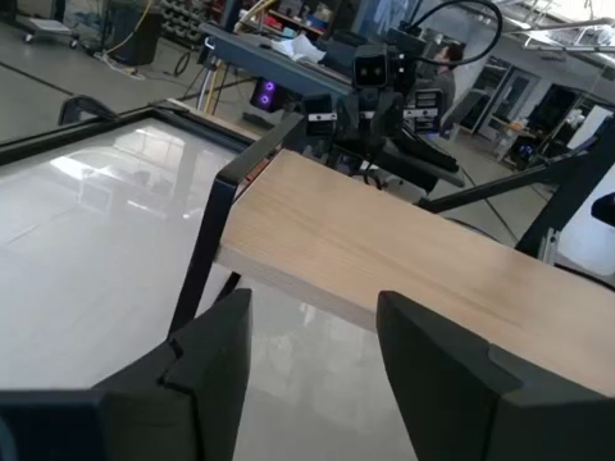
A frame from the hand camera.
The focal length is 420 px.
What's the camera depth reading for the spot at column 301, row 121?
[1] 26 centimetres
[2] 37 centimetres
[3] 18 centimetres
2
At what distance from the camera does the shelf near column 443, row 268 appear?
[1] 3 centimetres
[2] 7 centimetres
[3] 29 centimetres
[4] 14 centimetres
3
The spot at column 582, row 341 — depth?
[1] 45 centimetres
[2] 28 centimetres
2
